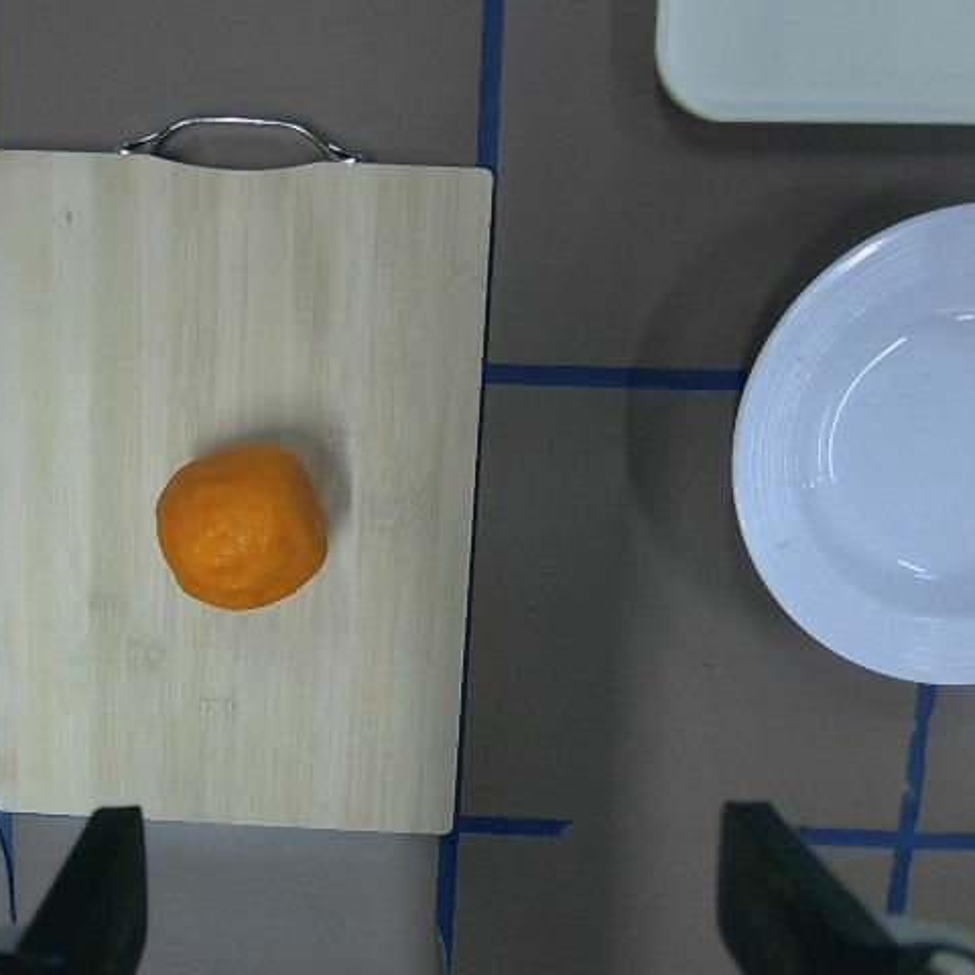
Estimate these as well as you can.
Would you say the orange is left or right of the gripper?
left
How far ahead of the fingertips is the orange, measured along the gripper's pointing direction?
244 millimeters
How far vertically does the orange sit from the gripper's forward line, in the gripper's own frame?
up 14 millimeters
